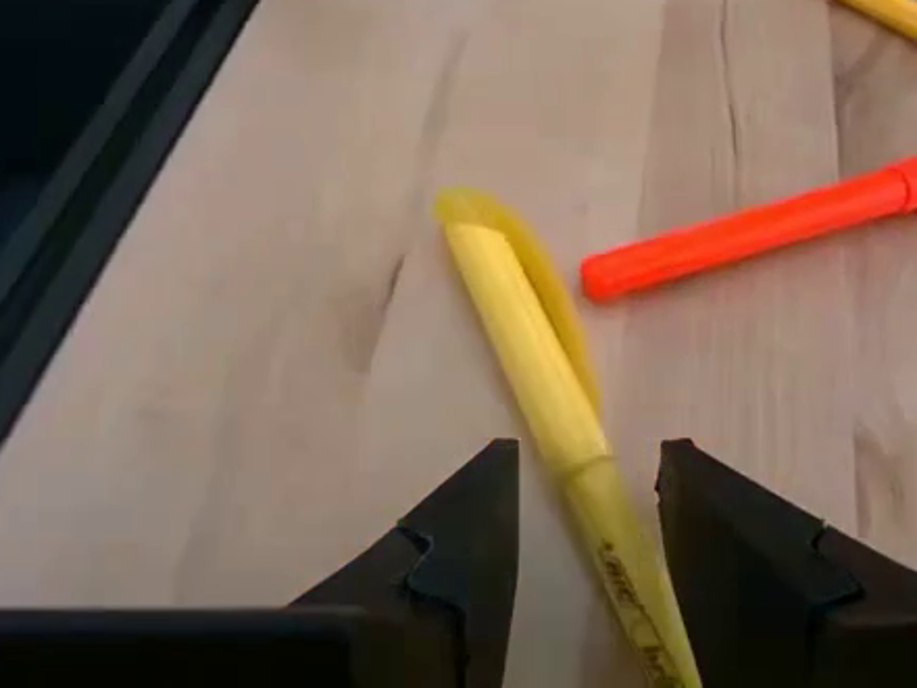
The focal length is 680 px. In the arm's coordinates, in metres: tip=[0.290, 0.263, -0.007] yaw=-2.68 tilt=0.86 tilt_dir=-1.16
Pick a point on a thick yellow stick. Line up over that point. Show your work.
Thick yellow stick: pixel (522, 336)
Where the gripper would land: (598, 471)
Offset right in the image ≈ -0.013 m
Offset up in the image ≈ 0.023 m
Image right, in the arm's axes = (cos(yaw), sin(yaw)) = (cos(-2.68), sin(-2.68)) = (-0.895, -0.445)
Image up, in the arm's axes = (-sin(yaw), cos(yaw)) = (0.445, -0.895)
Move = offset right × image right + offset up × image up = -0.013 × (-0.895, -0.445) + 0.023 × (0.445, -0.895) = (0.022, -0.015) m
New position = tip + move = (0.290, 0.263) + (0.022, -0.015) = (0.312, 0.248) m
Distance to move = √(0.022² + (-0.015)²) = 0.027 m
Lined up already (within 0.02 m)? 0.027 ≥ 0.02, so no
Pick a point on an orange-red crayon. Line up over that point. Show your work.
Orange-red crayon: pixel (830, 197)
Where the gripper would land: (598, 471)
Offset right in the image ≈ 0.053 m
Offset up in the image ≈ 0.062 m
Image right, in the arm's axes = (cos(yaw), sin(yaw)) = (cos(-2.68), sin(-2.68)) = (-0.895, -0.445)
Image up, in the arm's axes = (-sin(yaw), cos(yaw)) = (0.445, -0.895)
Move = offset right × image right + offset up × image up = 0.053 × (-0.895, -0.445) + 0.062 × (0.445, -0.895) = (-0.020, -0.079) m
New position = tip + move = (0.290, 0.263) + (-0.020, -0.079) = (0.270, 0.184) m
Distance to move = √((-0.020)² + (-0.079)²) = 0.081 m
Lined up already (within 0.02 m)? 0.081 ≥ 0.02, so no
